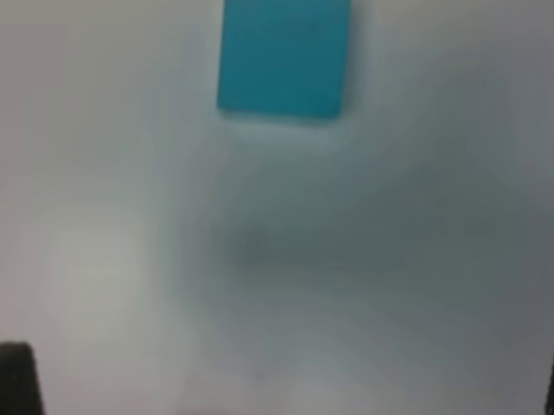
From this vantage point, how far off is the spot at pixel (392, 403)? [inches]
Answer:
Roughly 9.2 inches from the viewpoint.
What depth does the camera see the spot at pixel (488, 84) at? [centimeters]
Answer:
The depth is 23.1 centimeters.
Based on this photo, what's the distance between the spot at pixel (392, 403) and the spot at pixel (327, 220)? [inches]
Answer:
Somewhere around 2.8 inches.
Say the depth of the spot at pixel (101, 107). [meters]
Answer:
I'd say 0.228 meters.
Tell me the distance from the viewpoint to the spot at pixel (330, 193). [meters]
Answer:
Depth: 0.231 meters.
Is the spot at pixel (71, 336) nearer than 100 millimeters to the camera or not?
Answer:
no
